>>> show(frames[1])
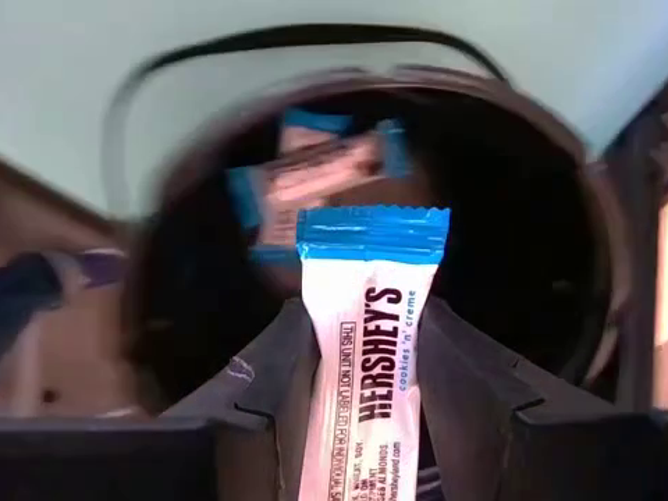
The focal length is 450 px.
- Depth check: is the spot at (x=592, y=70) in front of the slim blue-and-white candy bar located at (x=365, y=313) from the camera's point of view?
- Nope.
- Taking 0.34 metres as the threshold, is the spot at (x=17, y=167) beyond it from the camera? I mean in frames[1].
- Nope.
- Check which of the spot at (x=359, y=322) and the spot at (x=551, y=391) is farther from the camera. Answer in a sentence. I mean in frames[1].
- The spot at (x=359, y=322) is further away.
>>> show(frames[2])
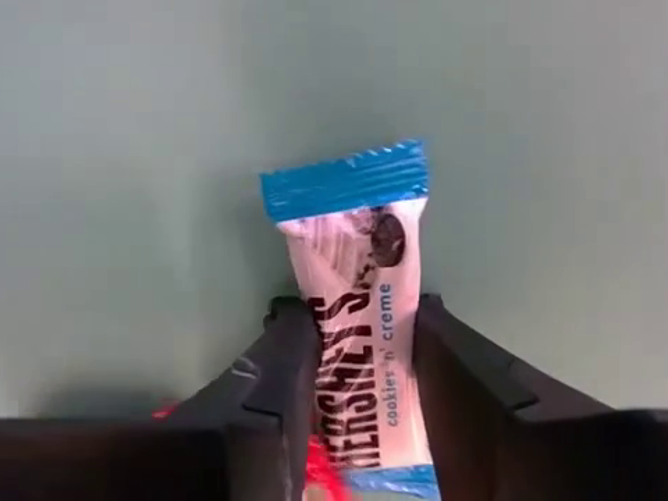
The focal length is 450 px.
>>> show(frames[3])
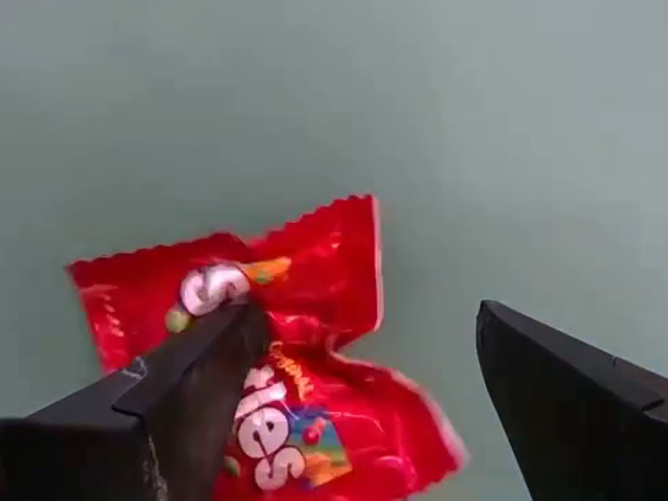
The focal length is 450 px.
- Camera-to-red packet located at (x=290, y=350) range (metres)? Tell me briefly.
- Depth: 0.105 metres.
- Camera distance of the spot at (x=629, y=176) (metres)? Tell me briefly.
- Maybe 0.140 metres.
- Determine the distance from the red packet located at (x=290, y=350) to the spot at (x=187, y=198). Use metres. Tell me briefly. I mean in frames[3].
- Around 0.043 metres.
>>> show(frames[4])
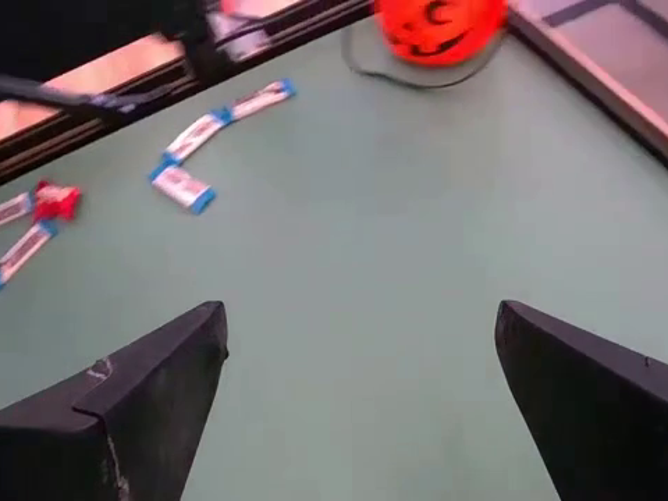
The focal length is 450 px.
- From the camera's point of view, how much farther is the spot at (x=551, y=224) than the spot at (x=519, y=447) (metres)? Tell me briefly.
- Looks like 0.083 metres.
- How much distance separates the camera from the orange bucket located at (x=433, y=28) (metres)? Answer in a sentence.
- Its depth is about 0.508 metres.
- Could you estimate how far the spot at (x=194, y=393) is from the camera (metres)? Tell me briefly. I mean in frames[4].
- 0.085 metres.
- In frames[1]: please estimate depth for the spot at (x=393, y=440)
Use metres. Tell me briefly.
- Estimated at 0.096 metres.
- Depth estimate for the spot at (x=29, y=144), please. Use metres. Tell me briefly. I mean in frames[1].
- Around 0.251 metres.
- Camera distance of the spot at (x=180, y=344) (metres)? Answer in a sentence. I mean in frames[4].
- Its depth is about 0.080 metres.
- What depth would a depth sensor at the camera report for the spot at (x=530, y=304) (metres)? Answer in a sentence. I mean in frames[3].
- It's about 0.138 metres away.
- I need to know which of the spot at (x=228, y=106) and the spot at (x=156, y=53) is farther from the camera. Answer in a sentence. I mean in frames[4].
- The spot at (x=156, y=53) is the farther one.
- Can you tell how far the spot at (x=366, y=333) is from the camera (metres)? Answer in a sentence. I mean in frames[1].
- It's roughly 0.093 metres from the lens.
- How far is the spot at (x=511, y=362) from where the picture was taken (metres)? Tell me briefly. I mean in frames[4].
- Estimated at 0.100 metres.
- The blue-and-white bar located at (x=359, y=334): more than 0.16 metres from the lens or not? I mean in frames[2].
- Nope.
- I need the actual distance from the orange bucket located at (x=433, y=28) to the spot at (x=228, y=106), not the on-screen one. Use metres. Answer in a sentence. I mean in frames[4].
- They're about 0.276 metres apart.
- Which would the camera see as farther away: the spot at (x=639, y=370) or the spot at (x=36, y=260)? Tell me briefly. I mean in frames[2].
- The spot at (x=639, y=370).
